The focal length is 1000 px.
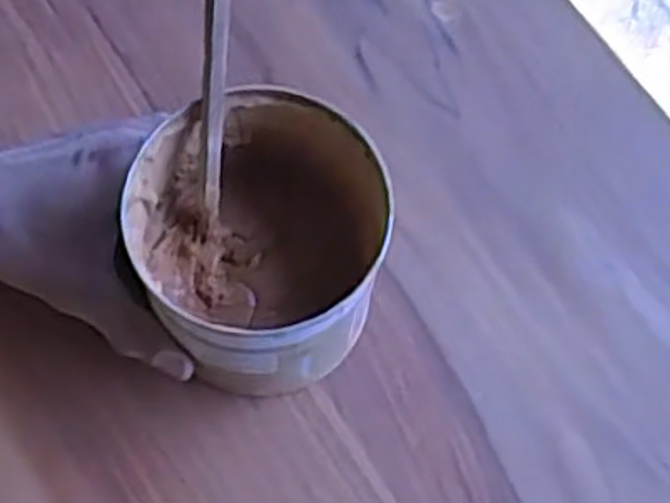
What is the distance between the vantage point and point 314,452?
461mm

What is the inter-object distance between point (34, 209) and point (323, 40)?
0.643ft

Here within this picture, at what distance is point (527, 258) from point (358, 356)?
0.328ft

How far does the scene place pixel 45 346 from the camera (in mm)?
465

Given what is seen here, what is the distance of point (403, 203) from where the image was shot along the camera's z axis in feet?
1.664

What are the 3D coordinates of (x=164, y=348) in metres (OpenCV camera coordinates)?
(-0.075, 0.043, 0.437)

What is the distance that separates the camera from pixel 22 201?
1.434 feet

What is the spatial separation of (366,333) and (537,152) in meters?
0.130

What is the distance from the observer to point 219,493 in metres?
0.454

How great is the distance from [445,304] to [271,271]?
0.102m

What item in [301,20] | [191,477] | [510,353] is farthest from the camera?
[301,20]

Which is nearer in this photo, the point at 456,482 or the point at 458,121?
the point at 456,482

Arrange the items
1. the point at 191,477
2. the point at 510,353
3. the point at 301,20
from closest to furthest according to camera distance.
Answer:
the point at 191,477 → the point at 510,353 → the point at 301,20

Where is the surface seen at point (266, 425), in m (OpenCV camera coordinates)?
(-0.032, 0.080, 0.463)

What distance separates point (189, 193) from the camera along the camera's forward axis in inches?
17.98

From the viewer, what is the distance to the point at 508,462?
48.2 cm

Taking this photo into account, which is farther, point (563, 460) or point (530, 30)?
point (530, 30)

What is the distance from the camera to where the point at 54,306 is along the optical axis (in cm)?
45.8

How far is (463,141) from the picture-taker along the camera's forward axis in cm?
51.6

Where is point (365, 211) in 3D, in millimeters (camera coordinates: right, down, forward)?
(13, -18, 456)

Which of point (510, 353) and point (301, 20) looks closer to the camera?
point (510, 353)

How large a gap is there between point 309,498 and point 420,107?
207 mm

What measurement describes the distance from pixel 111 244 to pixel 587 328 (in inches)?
9.26
